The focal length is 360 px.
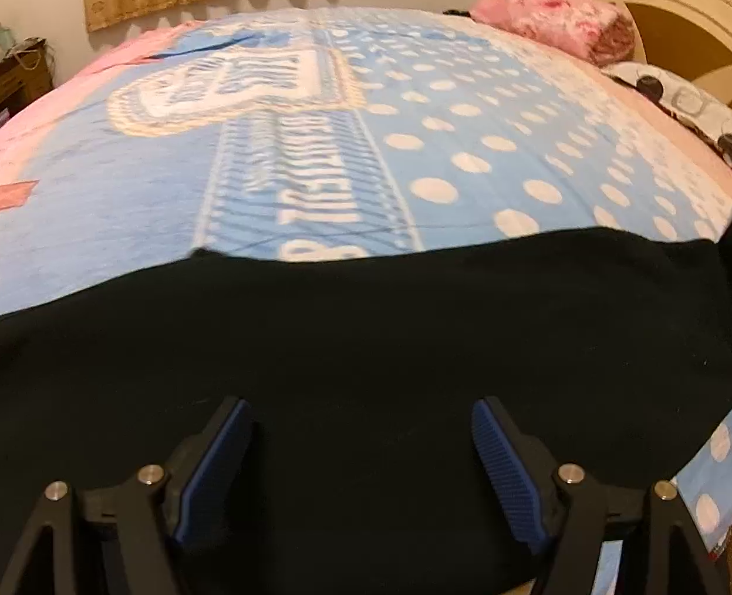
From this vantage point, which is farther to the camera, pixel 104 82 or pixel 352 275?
pixel 104 82

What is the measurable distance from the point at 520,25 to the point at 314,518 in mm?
1393

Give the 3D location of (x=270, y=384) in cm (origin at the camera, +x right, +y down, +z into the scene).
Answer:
(-3.5, 3.2, 12.7)

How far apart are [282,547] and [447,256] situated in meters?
0.149

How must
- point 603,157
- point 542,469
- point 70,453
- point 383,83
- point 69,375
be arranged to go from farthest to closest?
point 383,83 > point 603,157 > point 69,375 > point 70,453 > point 542,469

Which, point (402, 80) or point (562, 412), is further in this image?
point (402, 80)

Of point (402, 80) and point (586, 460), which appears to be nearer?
point (586, 460)

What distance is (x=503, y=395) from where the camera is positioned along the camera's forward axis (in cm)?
12.9

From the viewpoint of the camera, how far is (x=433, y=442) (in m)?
0.116

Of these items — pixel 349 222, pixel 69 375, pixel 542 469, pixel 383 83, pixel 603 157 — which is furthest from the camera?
pixel 383 83

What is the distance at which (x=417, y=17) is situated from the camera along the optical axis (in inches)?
35.63

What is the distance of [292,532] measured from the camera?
0.094 metres

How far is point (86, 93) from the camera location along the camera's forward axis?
0.361 meters

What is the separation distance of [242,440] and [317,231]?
0.424 ft

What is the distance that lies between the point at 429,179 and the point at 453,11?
75.94 inches

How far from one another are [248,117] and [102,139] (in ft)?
0.562

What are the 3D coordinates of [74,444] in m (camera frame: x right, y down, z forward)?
(-0.117, 0.059, 0.100)

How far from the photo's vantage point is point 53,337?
12.5 cm

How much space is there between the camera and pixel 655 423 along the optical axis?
11.7cm

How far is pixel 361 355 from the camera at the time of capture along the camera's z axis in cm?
13.5

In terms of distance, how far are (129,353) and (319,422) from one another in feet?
0.286

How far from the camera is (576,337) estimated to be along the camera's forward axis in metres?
0.147

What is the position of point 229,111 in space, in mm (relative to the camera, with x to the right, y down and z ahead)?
(-137, -190, 311)
